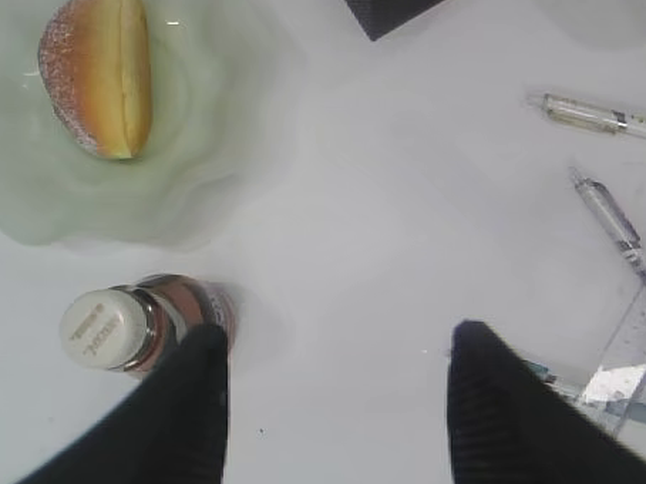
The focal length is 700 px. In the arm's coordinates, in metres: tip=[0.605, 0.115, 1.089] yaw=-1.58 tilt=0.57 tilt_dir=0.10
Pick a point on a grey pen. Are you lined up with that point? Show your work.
Grey pen: pixel (595, 194)
Spot straight below the gripper: (367, 342)
Gap right in the image ~ 0.142 m
Gap up in the image ~ 0.091 m
Image right, in the arm's axes = (cos(yaw), sin(yaw)) = (cos(-1.58), sin(-1.58)) = (-0.009, -1.000)
Image up, in the arm's axes = (-sin(yaw), cos(yaw)) = (1.000, -0.009)
Move = gap right * image right + gap up * image up = 0.142 * (-0.009, -1.000) + 0.091 * (1.000, -0.009) = (0.090, -0.143) m
Goal = tip + move = (0.605, 0.115) + (0.090, -0.143) = (0.695, -0.028) m
Distance to move = sqrt(0.090**2 + (-0.143)**2) = 0.169 m
Lined up (within 0.02 m)? 0.169 >= 0.02, so no
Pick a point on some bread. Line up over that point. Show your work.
Bread: pixel (94, 51)
Spot straight below the gripper: (367, 342)
Gap right in the image ~ -0.161 m
Gap up in the image ~ 0.170 m
Image right, in the arm's axes = (cos(yaw), sin(yaw)) = (cos(-1.58), sin(-1.58)) = (-0.009, -1.000)
Image up, in the arm's axes = (-sin(yaw), cos(yaw)) = (1.000, -0.009)
Move = gap right * image right + gap up * image up = -0.161 * (-0.009, -1.000) + 0.170 * (1.000, -0.009) = (0.171, 0.159) m
Goal = tip + move = (0.605, 0.115) + (0.171, 0.159) = (0.776, 0.274) m
Distance to move = sqrt(0.171**2 + 0.159**2) = 0.233 m
Lined up already (within 0.02 m)? 0.233 >= 0.02, so no
